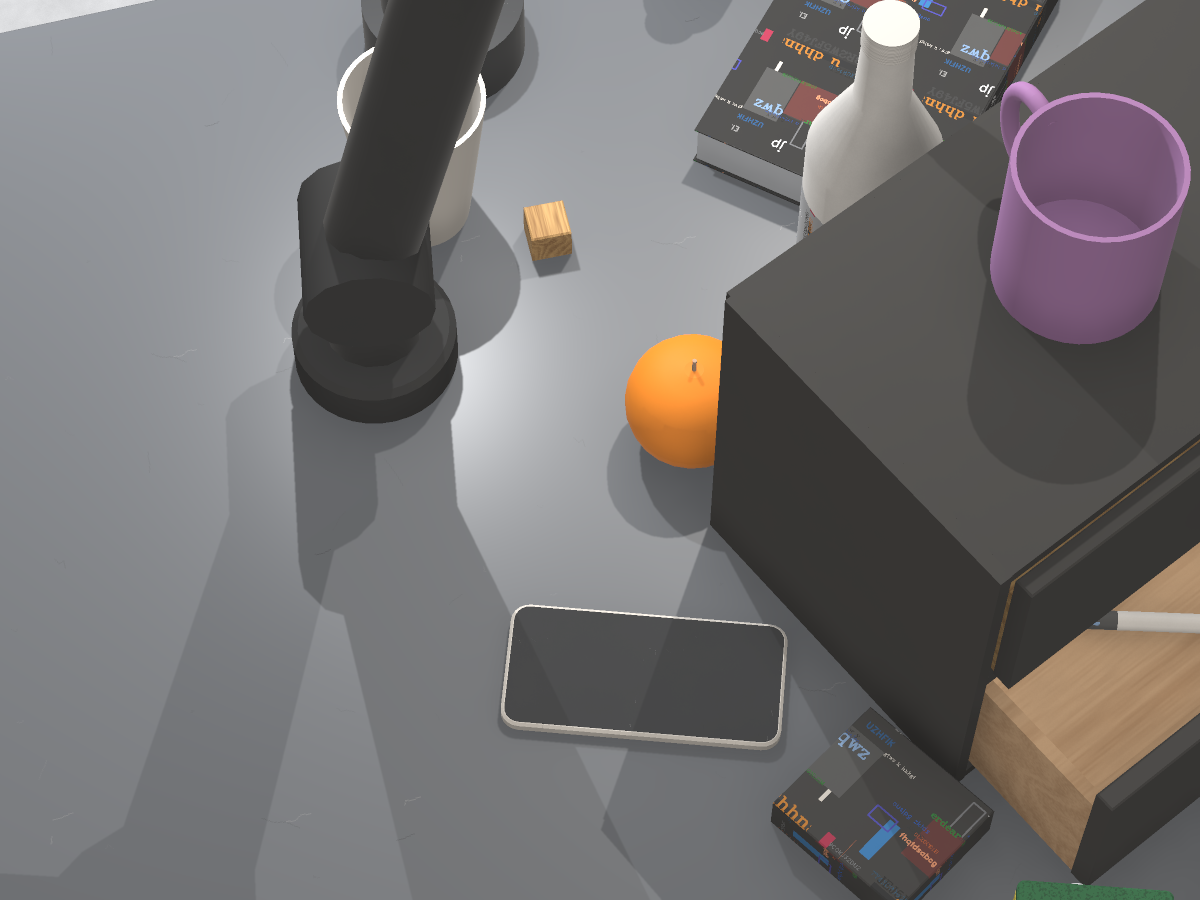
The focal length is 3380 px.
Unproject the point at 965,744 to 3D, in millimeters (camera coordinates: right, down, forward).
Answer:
(198, 159, 1831)

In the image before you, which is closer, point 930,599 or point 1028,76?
point 930,599

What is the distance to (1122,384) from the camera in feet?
5.635

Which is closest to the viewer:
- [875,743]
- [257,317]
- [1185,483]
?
[1185,483]

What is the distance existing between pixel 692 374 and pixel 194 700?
336 mm

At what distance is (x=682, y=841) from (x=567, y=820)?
0.212ft

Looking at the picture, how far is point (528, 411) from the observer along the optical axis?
1.993 meters

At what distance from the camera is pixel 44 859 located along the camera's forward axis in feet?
6.084

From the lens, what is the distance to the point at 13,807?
1.869 metres

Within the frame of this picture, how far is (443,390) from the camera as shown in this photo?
1.994 metres

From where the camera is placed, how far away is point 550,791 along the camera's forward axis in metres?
1.875

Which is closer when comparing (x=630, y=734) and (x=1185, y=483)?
(x=1185, y=483)

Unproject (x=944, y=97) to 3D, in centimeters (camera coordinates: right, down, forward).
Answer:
(21.0, -21.5, 206.3)

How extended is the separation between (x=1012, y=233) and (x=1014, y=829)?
36.4cm

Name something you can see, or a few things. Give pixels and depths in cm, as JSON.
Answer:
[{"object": "box", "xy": [881, 813], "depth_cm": 183.9}, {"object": "phone", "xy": [645, 677], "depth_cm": 190.0}]

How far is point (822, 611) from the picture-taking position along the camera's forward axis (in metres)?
1.887

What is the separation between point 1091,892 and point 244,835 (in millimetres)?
564

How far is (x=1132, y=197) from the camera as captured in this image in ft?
5.726
